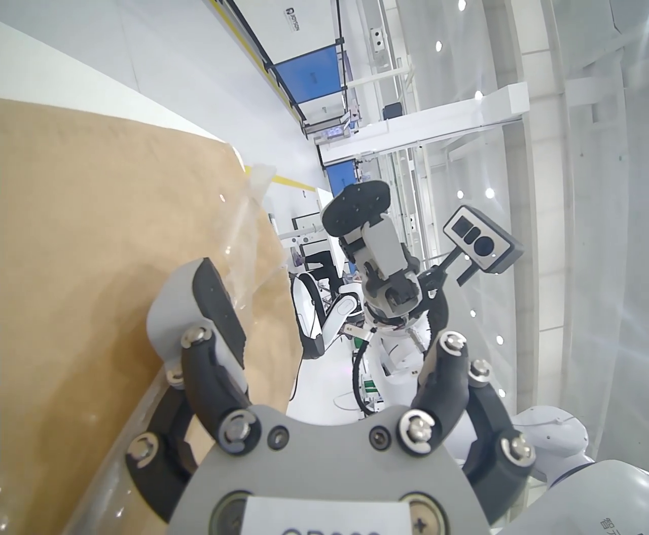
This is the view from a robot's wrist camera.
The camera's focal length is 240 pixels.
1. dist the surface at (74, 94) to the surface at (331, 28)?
3.47 meters
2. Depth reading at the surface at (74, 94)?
0.23 meters
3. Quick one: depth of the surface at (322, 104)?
4.19 meters
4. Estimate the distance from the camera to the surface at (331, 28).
2.60 meters
